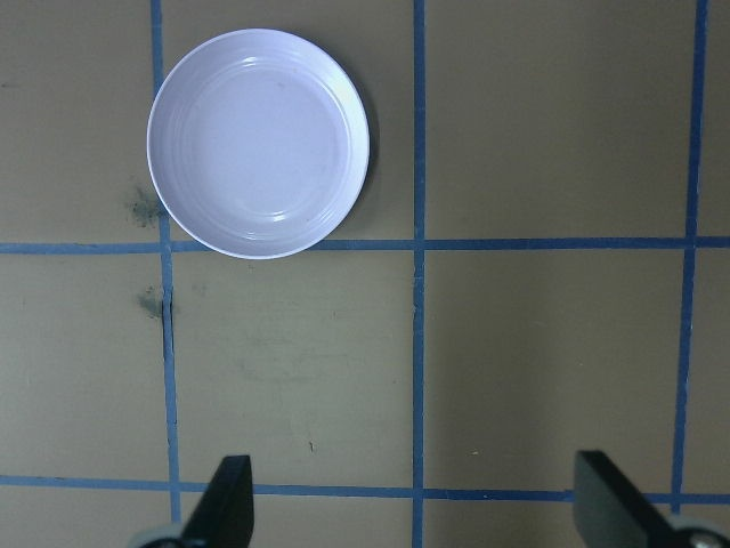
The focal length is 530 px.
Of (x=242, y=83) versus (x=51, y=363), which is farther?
(x=51, y=363)

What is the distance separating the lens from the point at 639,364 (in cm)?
48.3

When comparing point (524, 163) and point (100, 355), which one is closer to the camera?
point (524, 163)

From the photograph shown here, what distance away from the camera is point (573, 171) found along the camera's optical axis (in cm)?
47.2

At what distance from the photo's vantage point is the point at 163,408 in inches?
20.44

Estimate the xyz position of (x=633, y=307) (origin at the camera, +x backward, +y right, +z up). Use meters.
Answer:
(-0.479, 0.238, -0.034)

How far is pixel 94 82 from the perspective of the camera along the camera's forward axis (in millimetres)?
495

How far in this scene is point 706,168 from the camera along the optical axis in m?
0.464

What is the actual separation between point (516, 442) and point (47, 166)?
1.705 ft

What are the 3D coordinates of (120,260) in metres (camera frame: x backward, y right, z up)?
(-0.508, -0.242, 0.010)

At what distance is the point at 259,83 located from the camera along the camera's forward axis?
0.480 metres

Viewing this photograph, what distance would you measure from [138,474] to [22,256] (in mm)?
244

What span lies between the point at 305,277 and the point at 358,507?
23.0 centimetres

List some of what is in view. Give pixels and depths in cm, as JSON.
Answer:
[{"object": "lavender plate", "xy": [259, 143], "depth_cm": 48.7}]

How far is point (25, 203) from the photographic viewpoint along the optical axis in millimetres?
510

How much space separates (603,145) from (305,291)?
0.987 ft

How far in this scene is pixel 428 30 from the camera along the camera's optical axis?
18.49 inches
